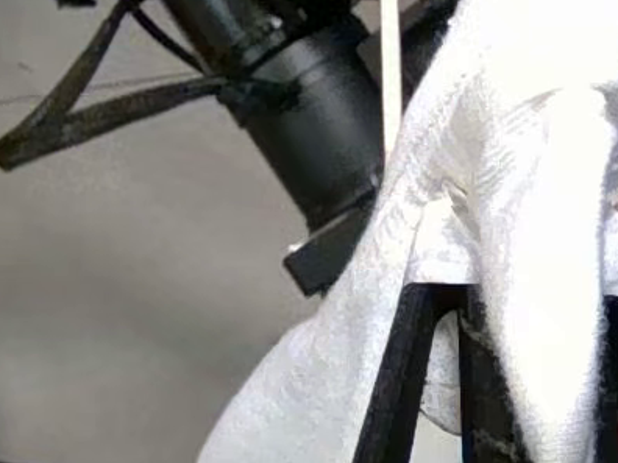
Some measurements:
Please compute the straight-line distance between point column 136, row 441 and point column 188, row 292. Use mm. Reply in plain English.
The vector from point column 136, row 441 to point column 188, row 292 has a length of 188 mm.

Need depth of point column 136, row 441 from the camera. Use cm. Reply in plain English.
The distance between the lens and point column 136, row 441 is 105.1 cm.

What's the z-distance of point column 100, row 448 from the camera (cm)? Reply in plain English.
From the lens, point column 100, row 448 is about 105.1 cm away.

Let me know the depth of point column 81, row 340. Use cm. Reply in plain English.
Point column 81, row 340 appears at a camera distance of 113.1 cm.

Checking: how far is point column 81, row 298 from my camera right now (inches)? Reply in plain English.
The camera sees point column 81, row 298 at a depth of 45.8 in.

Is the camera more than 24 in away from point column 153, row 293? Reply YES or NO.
YES

